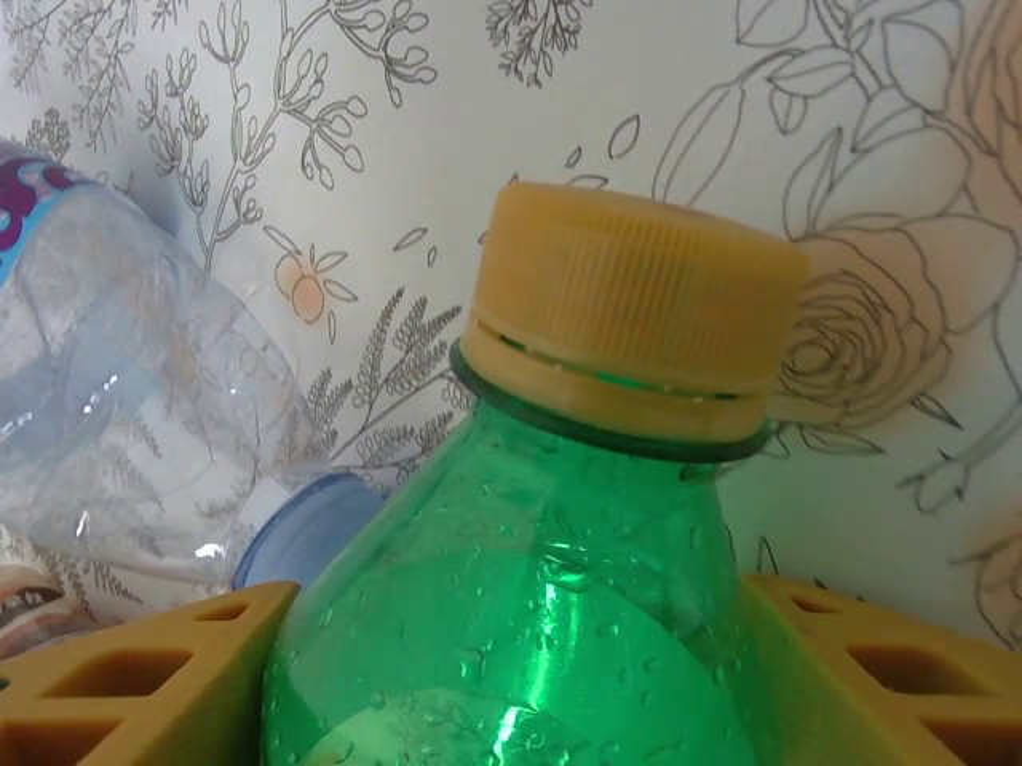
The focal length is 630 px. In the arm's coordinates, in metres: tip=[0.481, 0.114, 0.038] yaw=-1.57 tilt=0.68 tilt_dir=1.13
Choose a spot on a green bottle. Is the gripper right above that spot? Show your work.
Green bottle: at (535, 639)
Where the gripper would land: (516, 610)
Offset right in the picture ≈ 0.020 m
Offset up in the picture ≈ 0.017 m (measured parallel to the ground, though from here the point appears below the landing spot)
Picture right, in the arm's axes = (cos(yaw), sin(yaw)) = (cos(-1.57), sin(-1.57)) = (0.001, -1.000)
Picture up, in the arm's axes = (-sin(yaw), cos(yaw)) = (1.000, 0.001)
Move = offset right * picture right + offset up * picture up = 0.020 * (0.001, -1.000) + 0.017 * (1.000, 0.001) = (0.017, -0.020) m
Goal = tip + move = (0.481, 0.114) + (0.017, -0.020) = (0.498, 0.094) m
Distance to move = sqrt(0.017^2 + (-0.020)^2) = 0.026 m
Lined up (within 0.02 m)? 0.026 >= 0.02, so no
